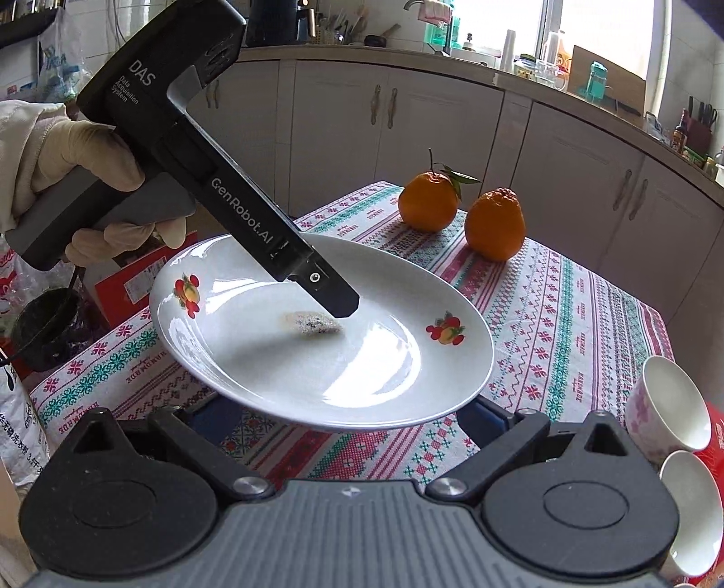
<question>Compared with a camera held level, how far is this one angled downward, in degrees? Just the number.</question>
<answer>38</answer>
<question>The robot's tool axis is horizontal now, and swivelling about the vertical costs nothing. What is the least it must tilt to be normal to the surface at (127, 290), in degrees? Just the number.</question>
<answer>2</answer>
